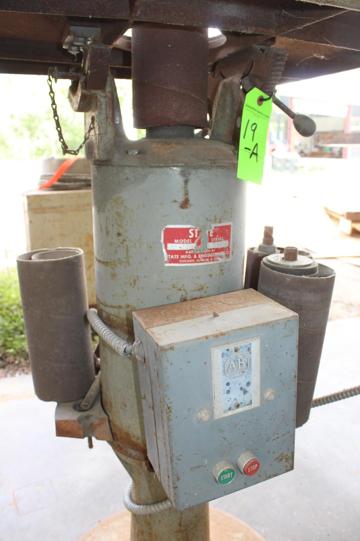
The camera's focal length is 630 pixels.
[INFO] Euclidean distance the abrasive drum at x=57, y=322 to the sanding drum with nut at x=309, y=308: 39 cm.
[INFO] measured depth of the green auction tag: 89 cm.
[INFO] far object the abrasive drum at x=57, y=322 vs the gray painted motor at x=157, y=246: The abrasive drum.
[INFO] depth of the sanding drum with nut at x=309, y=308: 89 cm.
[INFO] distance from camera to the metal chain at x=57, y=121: 90 cm.
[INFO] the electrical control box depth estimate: 78 cm.
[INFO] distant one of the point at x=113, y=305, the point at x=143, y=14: The point at x=113, y=305.
